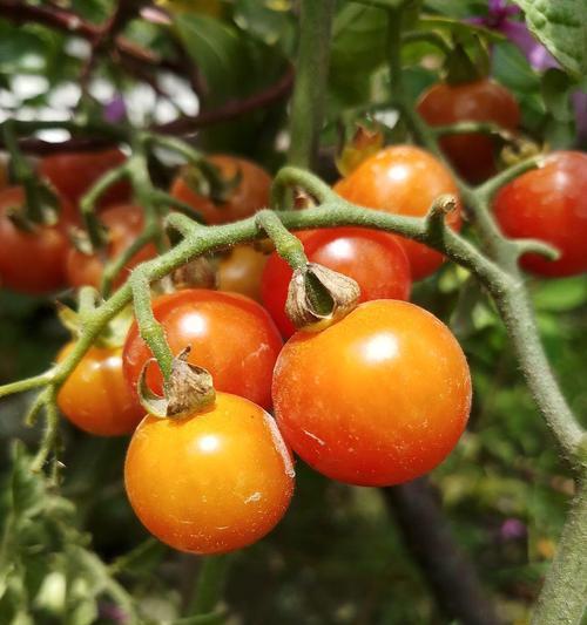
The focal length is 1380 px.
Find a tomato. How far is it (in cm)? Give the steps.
Location: (372, 395)
Opposite edges: (276, 416), (469, 372)
Size in pixels = sqrt((469 - 276)**2 + (416 - 372)**2) = 198 px
Physical size ~ 2.6 cm
Distance = focal length * physical size / size in pixels = 1380 * 2.6 / 198 = 18.1 cm
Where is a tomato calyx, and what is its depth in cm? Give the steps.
Location: (177, 389)
Opposite edges: (139, 400), (211, 380)
Size in pixels = sqrt((211 - 139)**2 + (400 - 380)**2) = 75 px
Physical size ~ 1.0 cm
Distance = focal length * physical size / size in pixels = 1380 * 1.0 / 75 = 18.4 cm
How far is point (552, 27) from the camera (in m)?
0.207
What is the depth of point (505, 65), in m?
0.273
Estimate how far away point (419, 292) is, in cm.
26.6
